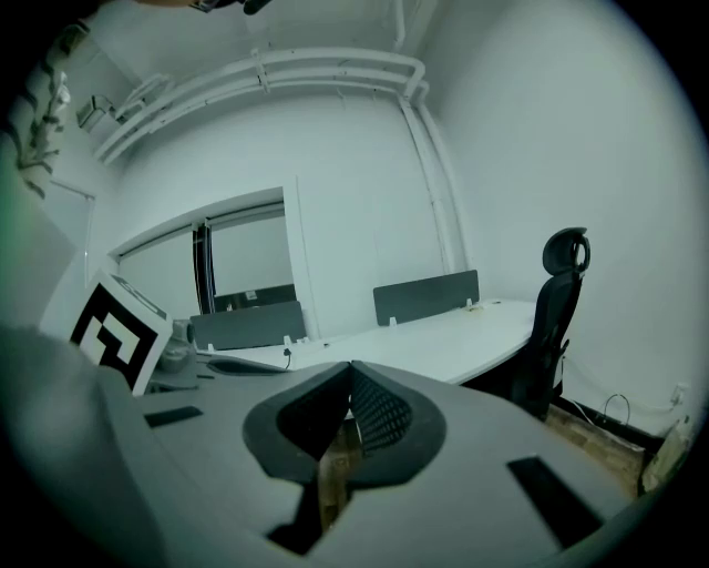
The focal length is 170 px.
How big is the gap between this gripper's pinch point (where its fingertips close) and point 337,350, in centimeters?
74.0

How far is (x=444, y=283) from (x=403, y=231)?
0.454m

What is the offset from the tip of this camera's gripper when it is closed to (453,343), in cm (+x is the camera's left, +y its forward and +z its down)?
(-42.8, 52.0, 21.5)

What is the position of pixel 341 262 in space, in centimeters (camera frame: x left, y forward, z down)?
(7.8, 106.7, -11.3)

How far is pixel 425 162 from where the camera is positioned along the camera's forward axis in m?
1.138

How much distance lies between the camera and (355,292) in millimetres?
1076

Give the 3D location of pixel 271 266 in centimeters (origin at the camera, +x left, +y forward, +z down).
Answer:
(60.9, 117.5, -9.9)

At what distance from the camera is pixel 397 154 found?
114.9 cm

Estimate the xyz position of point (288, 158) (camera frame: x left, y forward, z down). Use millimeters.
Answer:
(477, 1025, -891)

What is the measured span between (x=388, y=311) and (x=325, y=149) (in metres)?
1.244

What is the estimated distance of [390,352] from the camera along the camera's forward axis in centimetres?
67.9

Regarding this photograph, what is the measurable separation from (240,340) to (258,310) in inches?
9.29

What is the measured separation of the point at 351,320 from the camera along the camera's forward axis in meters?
1.068

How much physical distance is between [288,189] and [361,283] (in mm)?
806

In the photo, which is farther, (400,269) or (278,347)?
(400,269)

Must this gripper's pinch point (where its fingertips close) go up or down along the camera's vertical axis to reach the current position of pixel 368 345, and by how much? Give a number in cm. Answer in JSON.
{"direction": "down", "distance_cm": 26.5}

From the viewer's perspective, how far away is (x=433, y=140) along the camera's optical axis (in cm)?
117.1

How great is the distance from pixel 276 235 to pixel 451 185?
1.438m

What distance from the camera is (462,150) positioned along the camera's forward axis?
103.7 centimetres

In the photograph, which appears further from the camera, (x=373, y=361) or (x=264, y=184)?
(x=264, y=184)

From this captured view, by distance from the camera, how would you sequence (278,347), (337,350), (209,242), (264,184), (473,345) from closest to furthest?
(473,345) < (337,350) < (278,347) < (264,184) < (209,242)

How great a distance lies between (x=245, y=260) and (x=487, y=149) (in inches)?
78.20

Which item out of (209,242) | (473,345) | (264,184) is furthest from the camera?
(209,242)

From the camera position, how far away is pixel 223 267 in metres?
1.117

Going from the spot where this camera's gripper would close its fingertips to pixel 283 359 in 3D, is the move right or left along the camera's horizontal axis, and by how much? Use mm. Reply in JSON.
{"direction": "left", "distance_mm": 332}

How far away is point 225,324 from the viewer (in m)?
0.875

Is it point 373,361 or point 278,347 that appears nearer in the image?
point 373,361
